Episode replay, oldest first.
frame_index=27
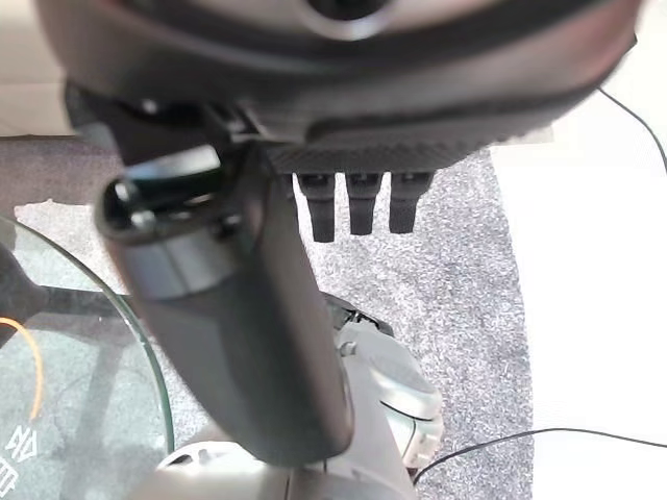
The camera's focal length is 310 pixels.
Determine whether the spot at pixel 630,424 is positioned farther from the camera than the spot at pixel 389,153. Yes.
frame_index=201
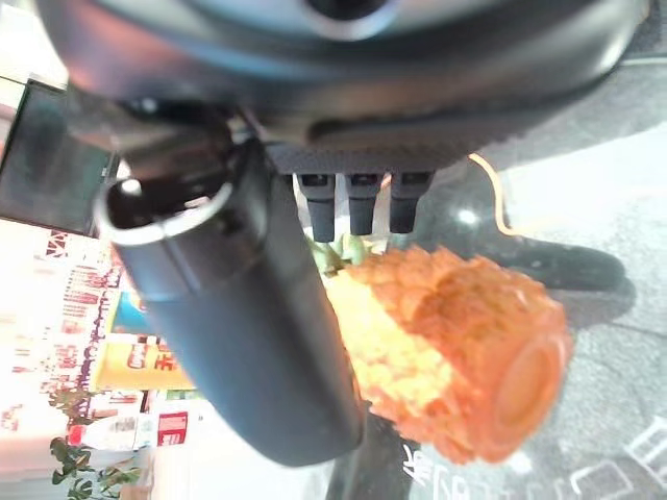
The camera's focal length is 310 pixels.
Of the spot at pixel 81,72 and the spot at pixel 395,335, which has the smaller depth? The spot at pixel 81,72.
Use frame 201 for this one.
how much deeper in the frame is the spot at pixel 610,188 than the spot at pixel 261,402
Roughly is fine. 94 mm.
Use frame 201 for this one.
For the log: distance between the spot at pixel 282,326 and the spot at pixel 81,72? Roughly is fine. 53 mm.
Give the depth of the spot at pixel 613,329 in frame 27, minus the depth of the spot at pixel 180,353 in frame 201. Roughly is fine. 493 mm.
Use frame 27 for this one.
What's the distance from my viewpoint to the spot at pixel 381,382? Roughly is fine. 266 mm.
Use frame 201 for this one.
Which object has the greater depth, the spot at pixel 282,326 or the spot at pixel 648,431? The spot at pixel 648,431.
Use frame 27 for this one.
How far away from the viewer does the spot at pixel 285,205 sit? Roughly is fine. 67 mm.
